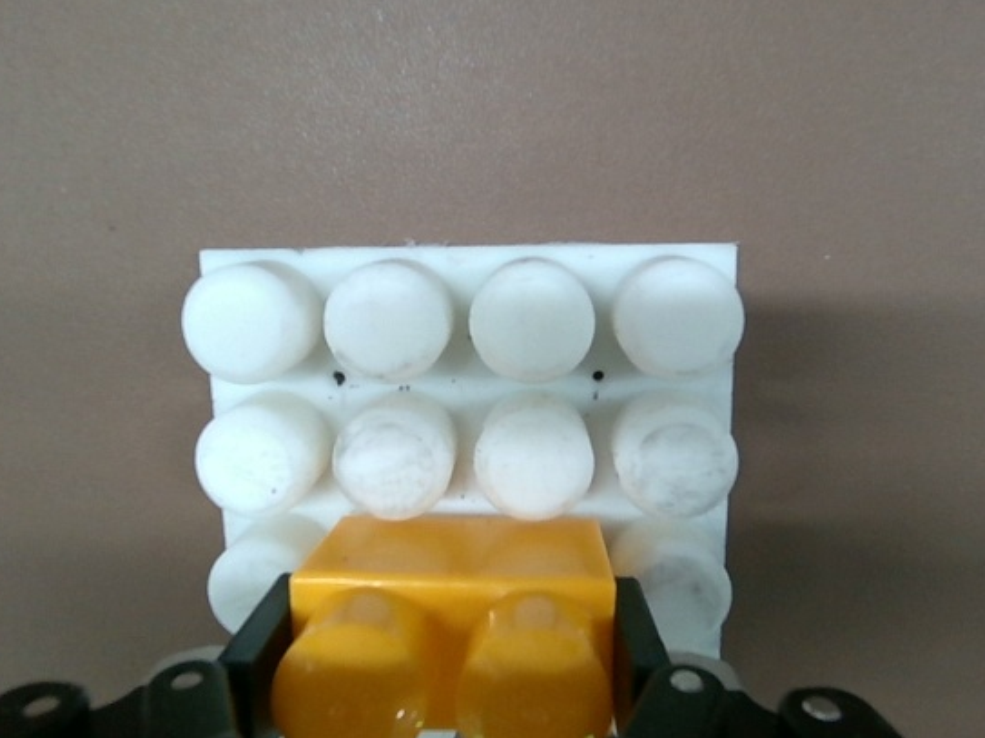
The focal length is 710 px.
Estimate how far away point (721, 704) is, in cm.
10.6
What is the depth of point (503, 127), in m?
0.163
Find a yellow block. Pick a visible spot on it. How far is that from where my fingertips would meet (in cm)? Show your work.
Where the fingertips would meet: at (458, 607), depth ≈ 16.4 cm
Yellow block: at (470, 624), depth ≈ 13.7 cm
Ahead = object depth − fingertip depth = 13.7 − 16.4 = -2.7 cm
Right of the fingertips ≈ 0.4 cm
Down from the fingertips ≈ -0.7 cm
Straight-line distance = √(ahead² + right² + down²) = √((-2.7)² + 0.4² + (-0.7)²) = 2.8 cm
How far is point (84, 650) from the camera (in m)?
0.188
